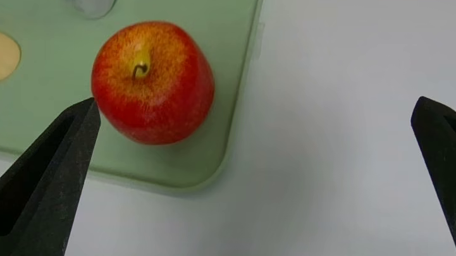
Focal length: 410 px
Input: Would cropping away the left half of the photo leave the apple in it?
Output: No
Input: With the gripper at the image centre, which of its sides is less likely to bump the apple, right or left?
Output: Right
